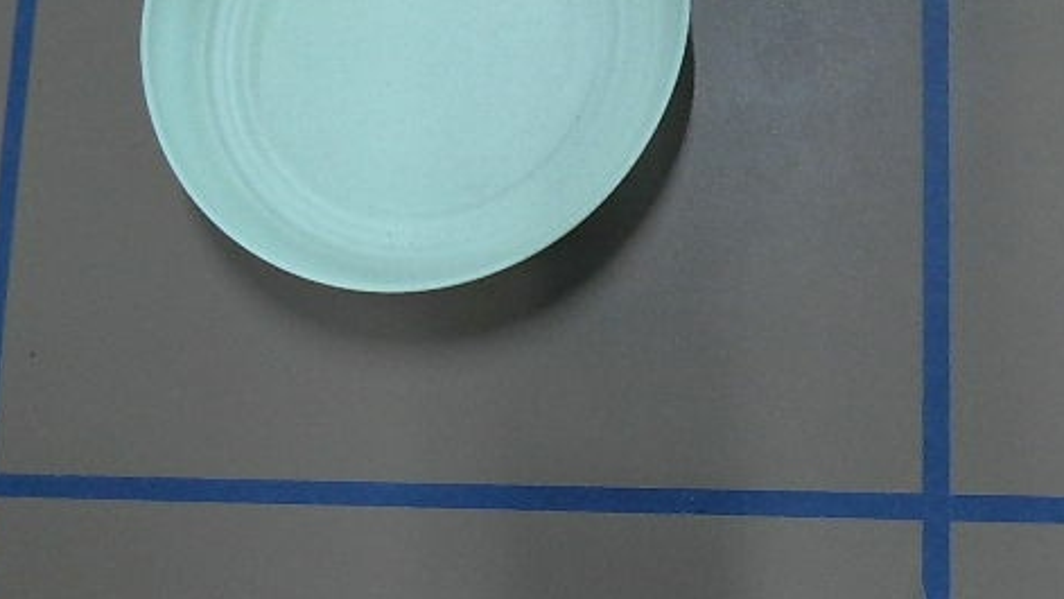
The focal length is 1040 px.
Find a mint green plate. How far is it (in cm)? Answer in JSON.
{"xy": [407, 77], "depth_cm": 44.2}
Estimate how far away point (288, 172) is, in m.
0.442
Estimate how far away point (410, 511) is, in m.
0.429
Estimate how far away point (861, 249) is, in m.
0.412
